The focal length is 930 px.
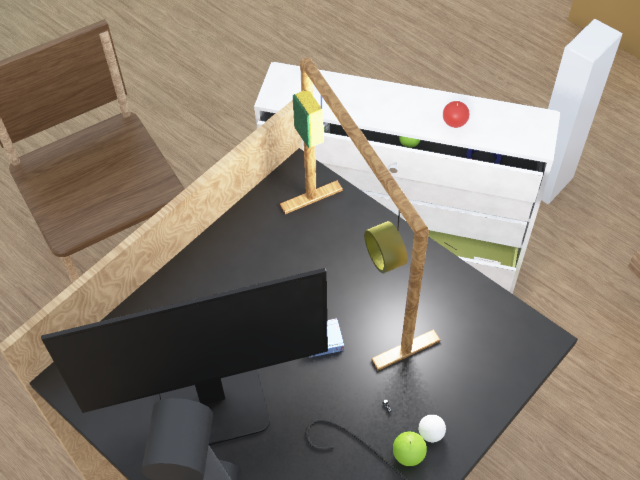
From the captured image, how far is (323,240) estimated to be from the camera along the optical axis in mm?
2263

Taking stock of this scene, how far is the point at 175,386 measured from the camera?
1.890 m

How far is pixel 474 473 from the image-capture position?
111.03 inches

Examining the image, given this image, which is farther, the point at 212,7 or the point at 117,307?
the point at 212,7

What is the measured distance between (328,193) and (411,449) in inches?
28.02

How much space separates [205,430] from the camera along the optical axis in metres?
1.572

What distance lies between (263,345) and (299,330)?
79 millimetres

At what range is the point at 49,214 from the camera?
2.817 metres

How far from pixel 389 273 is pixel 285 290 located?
1.828 ft

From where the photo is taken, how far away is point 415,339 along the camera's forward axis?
2.095 m

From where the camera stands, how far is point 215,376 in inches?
74.84

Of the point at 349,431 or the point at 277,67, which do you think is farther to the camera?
the point at 277,67

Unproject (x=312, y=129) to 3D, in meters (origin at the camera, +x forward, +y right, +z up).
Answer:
(1.997, -0.016, 0.237)

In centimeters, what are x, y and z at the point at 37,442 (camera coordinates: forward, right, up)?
(289.7, -87.8, -63.0)

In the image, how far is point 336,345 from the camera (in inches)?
81.62

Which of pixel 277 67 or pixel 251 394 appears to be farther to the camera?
pixel 277 67

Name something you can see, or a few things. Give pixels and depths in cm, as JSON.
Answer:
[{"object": "ball", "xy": [432, 428], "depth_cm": 193.1}]

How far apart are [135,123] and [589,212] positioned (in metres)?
1.627
